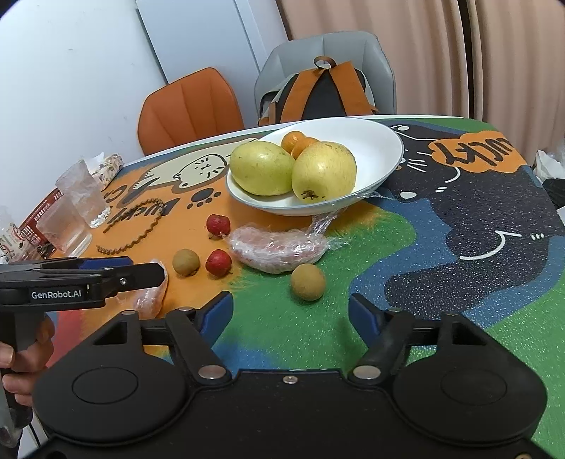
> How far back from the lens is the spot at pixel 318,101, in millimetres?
666
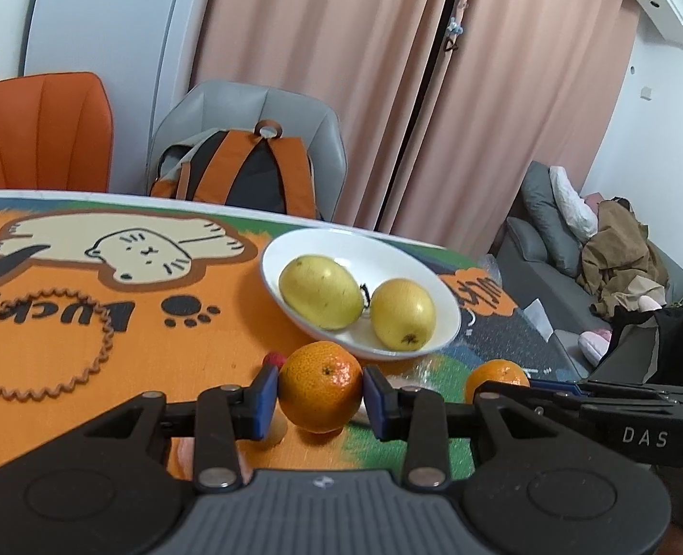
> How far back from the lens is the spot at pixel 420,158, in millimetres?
1662
